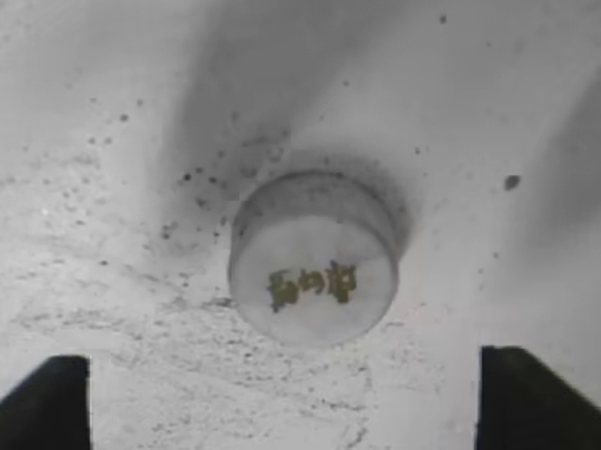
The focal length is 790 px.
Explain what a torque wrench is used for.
A torque wrench is used to tighten bolts or nuts to a specific torque.
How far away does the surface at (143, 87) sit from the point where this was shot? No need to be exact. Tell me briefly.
Roughly 13 cm from the viewpoint.
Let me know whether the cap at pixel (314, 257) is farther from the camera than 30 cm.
No
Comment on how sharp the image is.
The image is rather soft and blurry, with little fine detail.
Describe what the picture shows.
A pale round object with brownish-gold markings on its flat face sits on a light, speckled and smudged surface, with dark gripper tips at the lower corners.
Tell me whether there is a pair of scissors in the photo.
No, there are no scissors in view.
